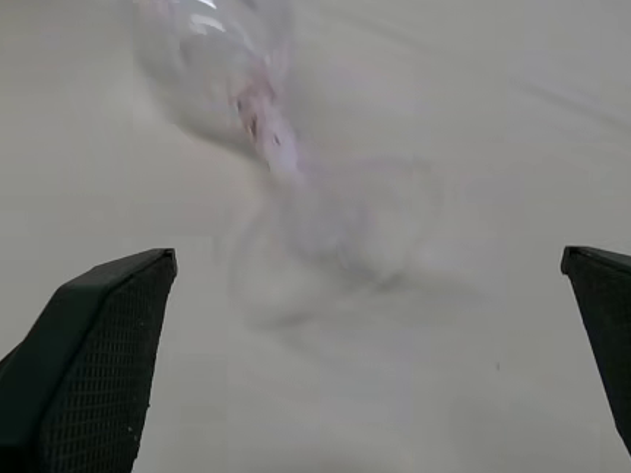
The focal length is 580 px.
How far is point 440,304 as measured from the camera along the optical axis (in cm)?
19.8

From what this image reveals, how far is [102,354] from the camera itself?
0.236 ft

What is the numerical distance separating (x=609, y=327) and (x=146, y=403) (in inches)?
2.81

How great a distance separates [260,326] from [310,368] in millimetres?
21

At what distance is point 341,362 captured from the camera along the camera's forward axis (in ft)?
0.595

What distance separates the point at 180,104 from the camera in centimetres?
24.4

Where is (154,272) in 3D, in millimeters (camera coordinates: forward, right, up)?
(93, -26, -6)

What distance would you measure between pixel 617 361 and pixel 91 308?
7.6 cm

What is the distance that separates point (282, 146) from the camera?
0.231m

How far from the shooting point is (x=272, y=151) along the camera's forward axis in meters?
0.230

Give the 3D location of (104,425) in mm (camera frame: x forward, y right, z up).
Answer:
(72, -26, -23)

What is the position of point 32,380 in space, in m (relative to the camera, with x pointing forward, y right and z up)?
(0.062, -0.030, -0.015)

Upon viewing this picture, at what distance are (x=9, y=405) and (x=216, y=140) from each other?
183 mm

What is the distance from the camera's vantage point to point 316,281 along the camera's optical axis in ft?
0.659

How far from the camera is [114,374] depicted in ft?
0.248

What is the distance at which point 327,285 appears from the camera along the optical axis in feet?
0.657
